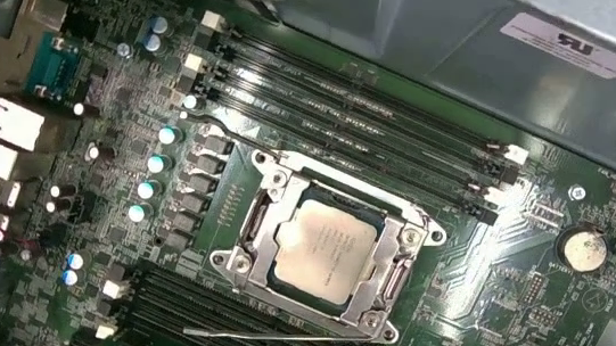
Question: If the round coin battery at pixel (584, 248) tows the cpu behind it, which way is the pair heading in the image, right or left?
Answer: right

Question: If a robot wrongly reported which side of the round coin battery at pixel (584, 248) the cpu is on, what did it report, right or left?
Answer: right

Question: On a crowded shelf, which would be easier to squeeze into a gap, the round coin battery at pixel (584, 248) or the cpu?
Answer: the round coin battery

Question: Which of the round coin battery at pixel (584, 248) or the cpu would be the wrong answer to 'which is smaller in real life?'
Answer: the cpu

